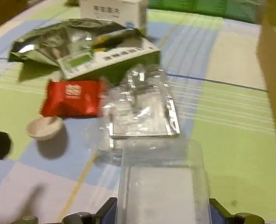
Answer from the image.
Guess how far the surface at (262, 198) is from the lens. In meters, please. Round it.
0.16 meters
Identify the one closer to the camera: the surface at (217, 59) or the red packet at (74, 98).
The red packet at (74, 98)
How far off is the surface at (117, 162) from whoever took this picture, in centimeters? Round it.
20 centimeters
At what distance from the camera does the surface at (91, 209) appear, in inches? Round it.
6 inches
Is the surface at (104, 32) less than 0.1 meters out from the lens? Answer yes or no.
No
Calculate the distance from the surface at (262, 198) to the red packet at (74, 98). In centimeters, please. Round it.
19 centimeters
